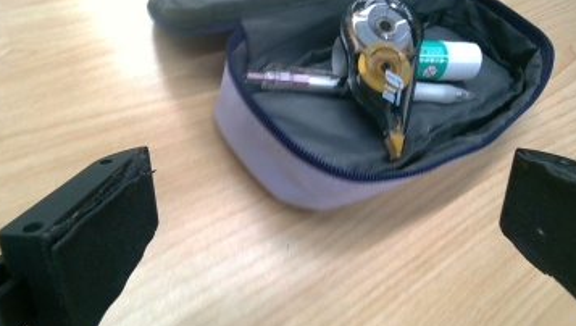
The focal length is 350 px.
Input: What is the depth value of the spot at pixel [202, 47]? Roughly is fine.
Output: About 237 mm.
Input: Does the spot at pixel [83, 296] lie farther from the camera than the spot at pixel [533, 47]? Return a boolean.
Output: false
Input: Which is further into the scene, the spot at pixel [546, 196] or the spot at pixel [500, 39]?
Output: My answer is the spot at pixel [500, 39].
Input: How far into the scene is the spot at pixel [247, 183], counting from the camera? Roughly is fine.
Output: It's about 185 mm away.
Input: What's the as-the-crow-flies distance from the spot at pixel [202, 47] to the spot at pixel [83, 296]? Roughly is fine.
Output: Best guess: 202 mm.
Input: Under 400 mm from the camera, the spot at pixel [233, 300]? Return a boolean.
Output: true
